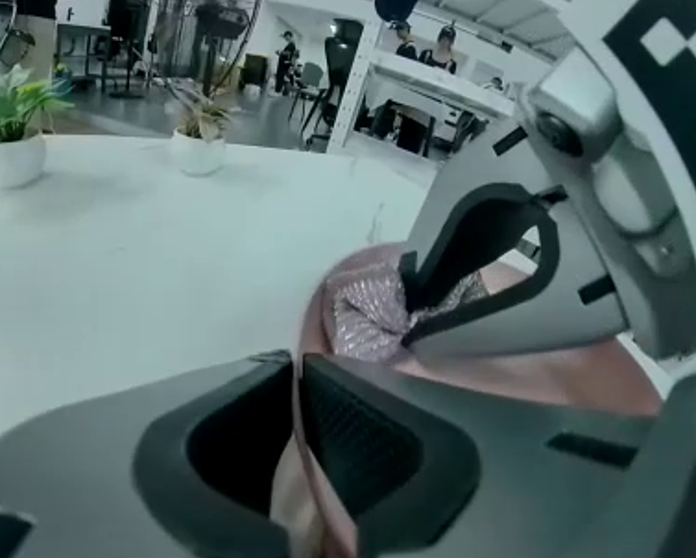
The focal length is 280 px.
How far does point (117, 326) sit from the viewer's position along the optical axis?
0.112 metres

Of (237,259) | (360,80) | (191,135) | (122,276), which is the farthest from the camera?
(360,80)

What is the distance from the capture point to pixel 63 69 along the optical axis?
126.1 centimetres

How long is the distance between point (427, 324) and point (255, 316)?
94 mm

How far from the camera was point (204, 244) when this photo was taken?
182 millimetres

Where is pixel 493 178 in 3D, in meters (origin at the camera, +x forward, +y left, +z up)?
(0.109, -0.063, 0.040)

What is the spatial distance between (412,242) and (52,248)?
220 mm

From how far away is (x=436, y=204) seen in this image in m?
0.134

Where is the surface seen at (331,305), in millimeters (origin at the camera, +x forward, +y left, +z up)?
(149, 9, -14)

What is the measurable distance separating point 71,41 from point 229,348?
3720 millimetres

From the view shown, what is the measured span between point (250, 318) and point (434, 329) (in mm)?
99

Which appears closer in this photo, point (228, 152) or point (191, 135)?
point (191, 135)

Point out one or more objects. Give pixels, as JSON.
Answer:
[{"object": "pink plate", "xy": [575, 377]}]

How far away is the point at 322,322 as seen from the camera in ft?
0.494

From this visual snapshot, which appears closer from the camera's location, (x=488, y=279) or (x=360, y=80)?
(x=488, y=279)

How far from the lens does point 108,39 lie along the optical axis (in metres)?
1.603

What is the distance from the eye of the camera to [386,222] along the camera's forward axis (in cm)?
33.2

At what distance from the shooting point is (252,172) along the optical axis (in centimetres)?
30.8
